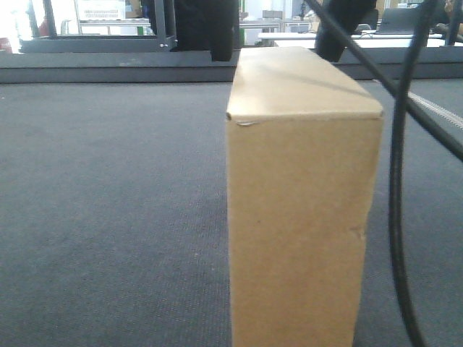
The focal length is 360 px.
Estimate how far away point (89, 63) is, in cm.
95.7
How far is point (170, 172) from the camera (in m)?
0.459
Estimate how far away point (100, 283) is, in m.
0.268
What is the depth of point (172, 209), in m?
0.371
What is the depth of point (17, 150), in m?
0.548
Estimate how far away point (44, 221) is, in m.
0.356
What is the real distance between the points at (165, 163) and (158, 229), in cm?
17.3
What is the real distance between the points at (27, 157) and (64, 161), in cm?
6.1
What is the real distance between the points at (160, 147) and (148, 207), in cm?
18.7
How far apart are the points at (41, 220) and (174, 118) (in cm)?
37.4
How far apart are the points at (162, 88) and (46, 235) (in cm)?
69.1
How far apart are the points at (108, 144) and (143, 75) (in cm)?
45.2
